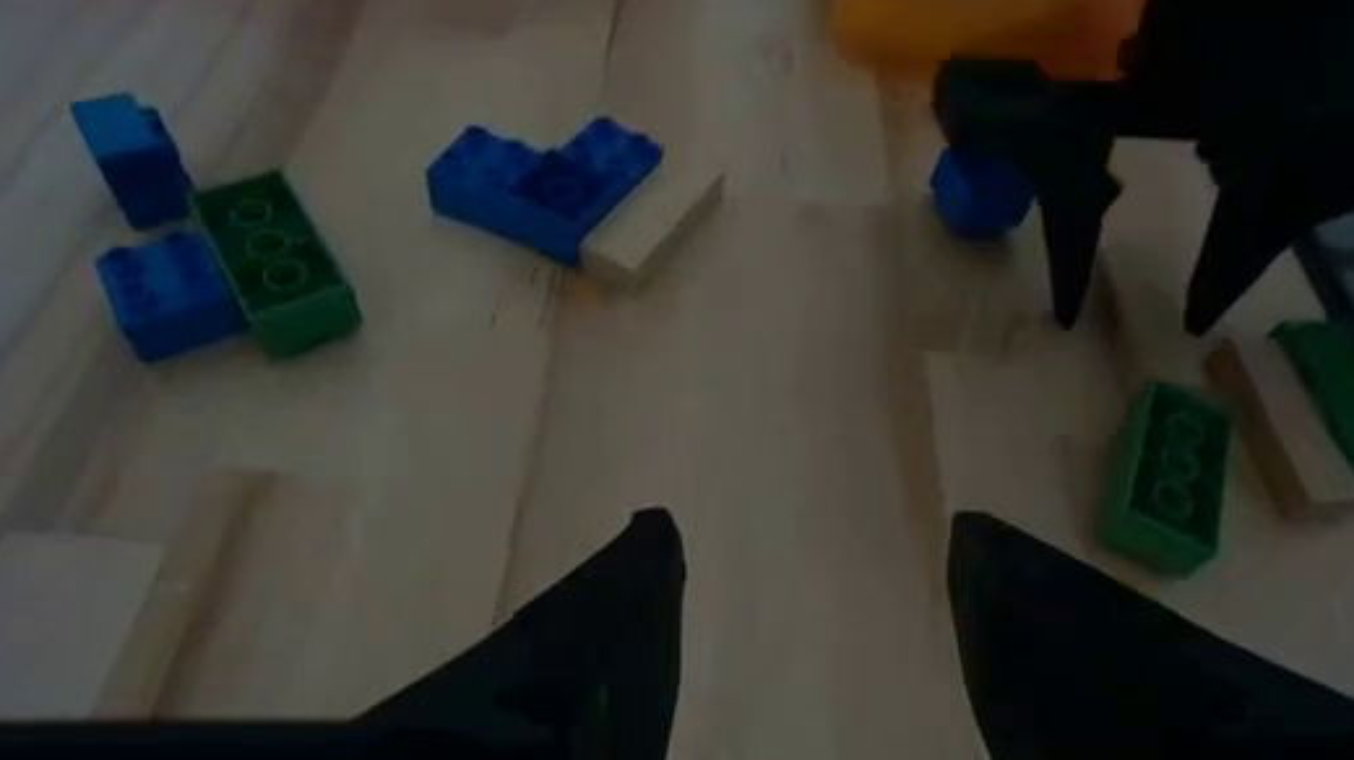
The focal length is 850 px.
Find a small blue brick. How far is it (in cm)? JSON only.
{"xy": [126, 134], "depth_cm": 27.9}
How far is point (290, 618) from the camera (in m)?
0.229
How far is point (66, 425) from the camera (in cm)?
25.1
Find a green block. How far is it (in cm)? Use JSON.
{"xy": [292, 290], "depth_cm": 26.5}
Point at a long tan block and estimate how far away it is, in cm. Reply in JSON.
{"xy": [1305, 472], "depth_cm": 30.1}
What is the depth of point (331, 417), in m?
0.266
